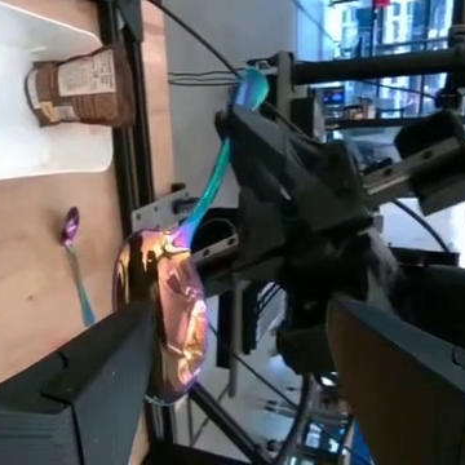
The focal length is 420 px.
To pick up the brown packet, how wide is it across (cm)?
7 centimetres

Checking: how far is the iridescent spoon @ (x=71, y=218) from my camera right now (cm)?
49 centimetres

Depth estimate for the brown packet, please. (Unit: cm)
42 centimetres

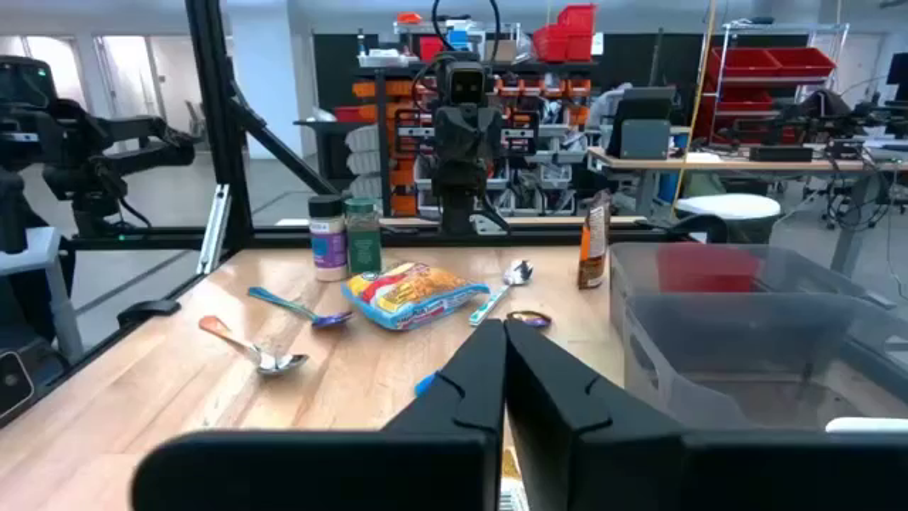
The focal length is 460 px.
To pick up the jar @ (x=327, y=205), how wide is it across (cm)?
5 centimetres

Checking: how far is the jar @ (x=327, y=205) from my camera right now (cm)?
59 centimetres

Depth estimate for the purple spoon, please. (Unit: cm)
49 centimetres

